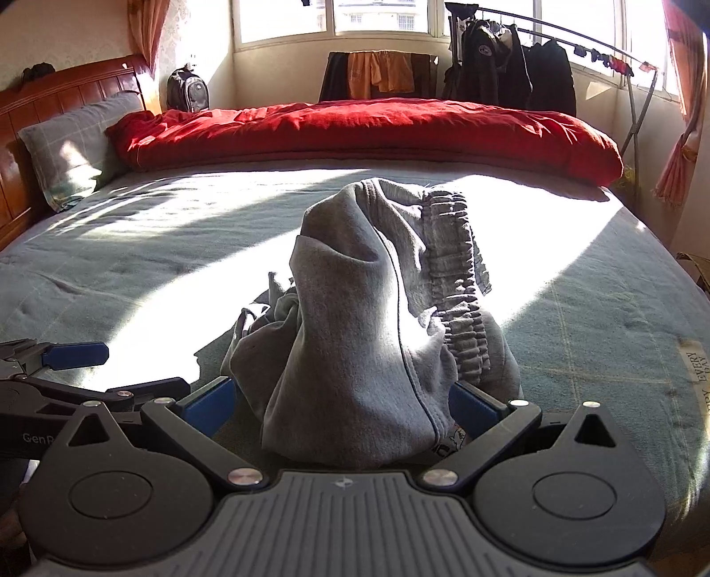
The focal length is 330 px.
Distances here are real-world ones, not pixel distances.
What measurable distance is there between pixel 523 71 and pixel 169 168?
1642 mm

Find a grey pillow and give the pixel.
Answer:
(71,147)

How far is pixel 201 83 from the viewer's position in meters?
1.56

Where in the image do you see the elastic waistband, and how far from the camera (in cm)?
(453,249), 22.9 cm

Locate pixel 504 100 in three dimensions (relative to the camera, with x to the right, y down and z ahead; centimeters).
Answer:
(76.0, -96.5, 120.1)

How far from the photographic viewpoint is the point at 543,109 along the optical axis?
4.186 ft

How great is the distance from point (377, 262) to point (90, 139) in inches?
51.55

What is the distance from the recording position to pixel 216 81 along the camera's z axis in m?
1.92

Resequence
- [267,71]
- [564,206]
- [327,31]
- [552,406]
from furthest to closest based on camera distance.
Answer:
[267,71]
[327,31]
[564,206]
[552,406]

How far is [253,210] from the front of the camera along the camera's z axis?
575 millimetres

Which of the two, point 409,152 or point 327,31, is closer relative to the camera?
point 409,152

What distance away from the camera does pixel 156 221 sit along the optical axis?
0.57 metres

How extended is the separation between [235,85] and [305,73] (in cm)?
62.1

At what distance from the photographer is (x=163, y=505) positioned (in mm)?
43

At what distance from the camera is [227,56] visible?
1961 mm

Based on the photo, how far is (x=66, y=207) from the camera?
773 mm

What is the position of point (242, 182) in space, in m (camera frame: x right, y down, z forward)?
(-0.236, -0.288, 0.715)

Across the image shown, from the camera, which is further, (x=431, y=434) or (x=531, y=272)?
(x=531, y=272)

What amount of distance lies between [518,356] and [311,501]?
11.10 inches

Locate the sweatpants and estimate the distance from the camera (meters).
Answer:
[368, 337], 0.165 meters
